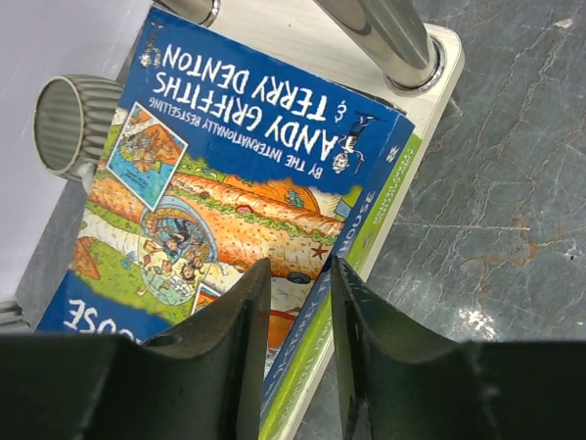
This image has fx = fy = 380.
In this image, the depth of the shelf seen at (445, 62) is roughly 181 mm.
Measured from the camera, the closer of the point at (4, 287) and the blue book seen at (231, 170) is the blue book seen at (231, 170).
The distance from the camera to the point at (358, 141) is 141 mm.
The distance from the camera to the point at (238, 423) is 78 mm.
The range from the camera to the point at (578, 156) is 205 mm.
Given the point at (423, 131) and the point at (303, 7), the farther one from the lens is the point at (303, 7).
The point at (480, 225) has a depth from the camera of 231 mm.
